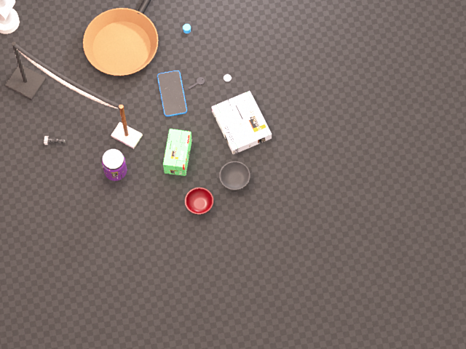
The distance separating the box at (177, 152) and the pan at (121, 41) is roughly 0.47 m.
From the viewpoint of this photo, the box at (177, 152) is 5.49 m away.
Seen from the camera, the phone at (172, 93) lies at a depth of 5.64 m.
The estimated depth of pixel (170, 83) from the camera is 5.65 m.
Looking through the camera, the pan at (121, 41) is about 5.72 m away.
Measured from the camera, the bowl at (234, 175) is 5.53 m away.
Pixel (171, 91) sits 5.64 m from the camera.
